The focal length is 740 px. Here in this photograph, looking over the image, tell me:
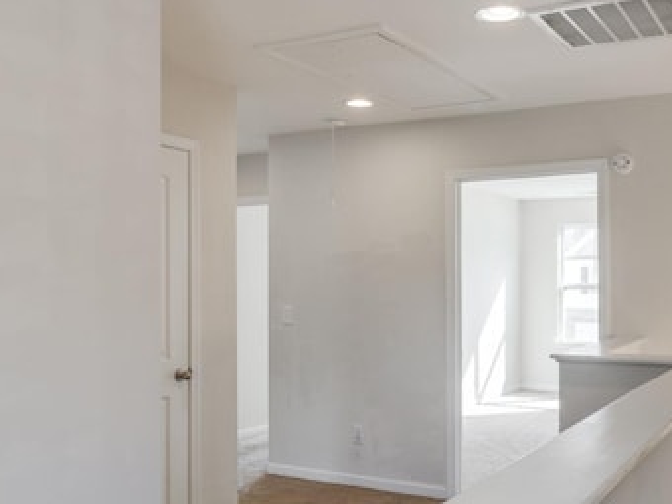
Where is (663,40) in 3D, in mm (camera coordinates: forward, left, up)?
(3010, -1372, 889)

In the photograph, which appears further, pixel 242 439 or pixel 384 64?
pixel 242 439

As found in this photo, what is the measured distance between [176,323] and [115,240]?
1.57 m

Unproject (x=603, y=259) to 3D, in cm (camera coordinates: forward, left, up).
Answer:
(400, -150, -4)

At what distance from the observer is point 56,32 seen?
6.41 feet

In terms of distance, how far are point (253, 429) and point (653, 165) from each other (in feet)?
13.6

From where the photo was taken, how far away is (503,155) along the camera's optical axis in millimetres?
4375

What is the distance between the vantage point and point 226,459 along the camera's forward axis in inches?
149

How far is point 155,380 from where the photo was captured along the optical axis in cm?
217

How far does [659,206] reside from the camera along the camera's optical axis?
386 cm

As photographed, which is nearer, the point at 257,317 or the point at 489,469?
the point at 489,469

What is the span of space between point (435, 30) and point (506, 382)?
6.48 meters

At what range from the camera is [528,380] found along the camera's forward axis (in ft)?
29.6

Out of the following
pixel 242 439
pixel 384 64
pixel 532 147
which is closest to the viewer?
pixel 384 64

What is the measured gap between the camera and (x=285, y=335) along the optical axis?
5088 millimetres

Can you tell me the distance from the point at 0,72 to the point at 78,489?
1.01 metres

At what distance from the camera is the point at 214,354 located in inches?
149

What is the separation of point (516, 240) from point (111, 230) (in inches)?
299

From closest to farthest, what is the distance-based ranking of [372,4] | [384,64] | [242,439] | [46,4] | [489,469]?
[46,4]
[372,4]
[384,64]
[489,469]
[242,439]

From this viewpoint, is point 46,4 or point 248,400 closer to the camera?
point 46,4

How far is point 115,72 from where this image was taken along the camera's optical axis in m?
2.10

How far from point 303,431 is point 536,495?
4145 millimetres

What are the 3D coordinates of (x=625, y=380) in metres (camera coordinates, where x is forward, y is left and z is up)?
(2.77, -1.14, -0.50)
